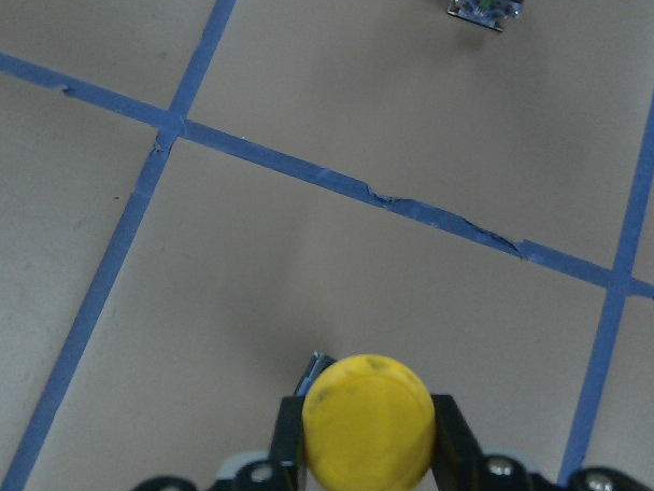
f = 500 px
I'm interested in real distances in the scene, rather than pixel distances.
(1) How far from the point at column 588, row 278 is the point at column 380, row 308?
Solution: approx. 10.4 cm
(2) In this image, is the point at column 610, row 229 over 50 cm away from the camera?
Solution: no
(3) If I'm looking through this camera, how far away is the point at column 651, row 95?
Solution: approx. 26.2 cm
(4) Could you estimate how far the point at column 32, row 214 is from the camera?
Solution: approx. 24.6 cm
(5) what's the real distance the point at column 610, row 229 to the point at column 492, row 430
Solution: approx. 11.5 cm
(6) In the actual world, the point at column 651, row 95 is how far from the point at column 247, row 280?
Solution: approx. 23.1 cm
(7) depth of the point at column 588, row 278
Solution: approx. 24.6 cm
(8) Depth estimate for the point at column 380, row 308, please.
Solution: approx. 24.1 cm
